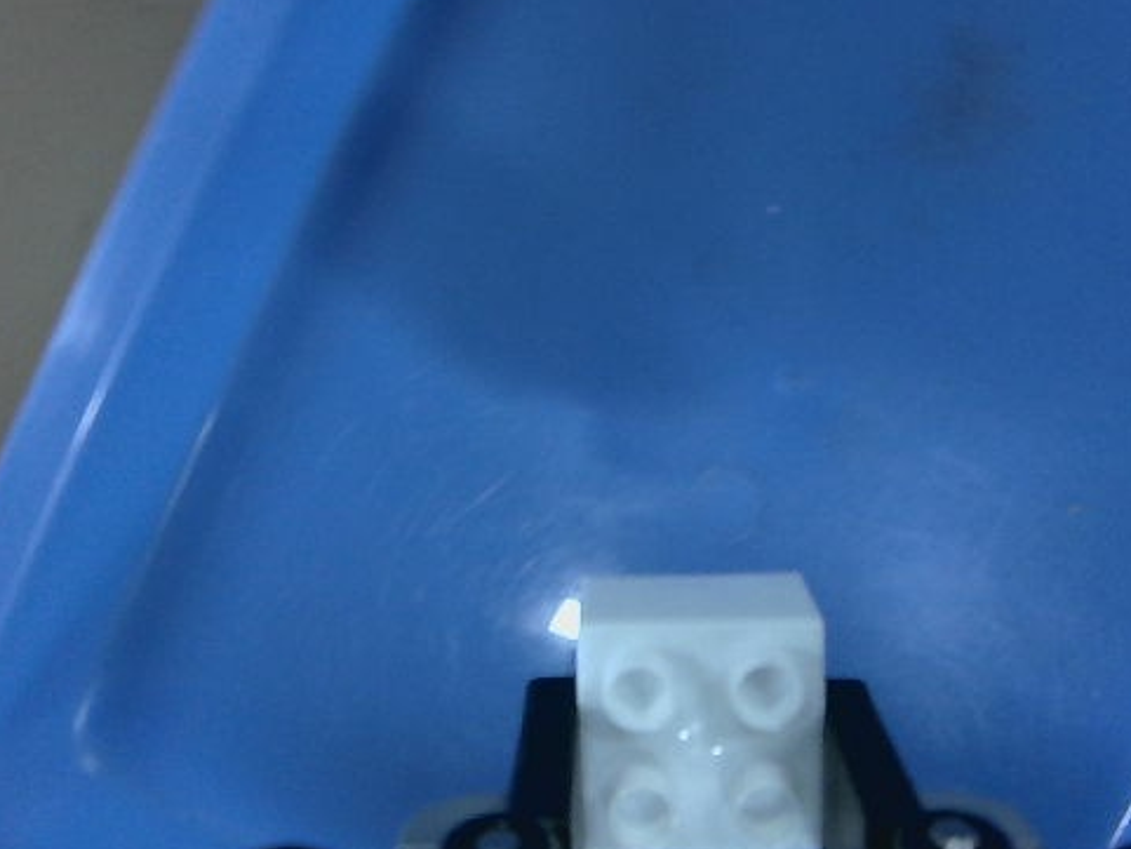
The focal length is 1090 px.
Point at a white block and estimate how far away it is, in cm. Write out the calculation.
Pixel: (701, 669)
Edges: (579, 714), (821, 714)
Apparent size = 821 - 579 = 242 px
Physical size ≈ 3.2 cm
Distance = focal length · physical size / apparent size = 1090 · 3.2 / 242 = 14.4 cm
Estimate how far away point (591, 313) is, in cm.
21.3
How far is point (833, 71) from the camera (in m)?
0.207
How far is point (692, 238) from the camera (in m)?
0.211
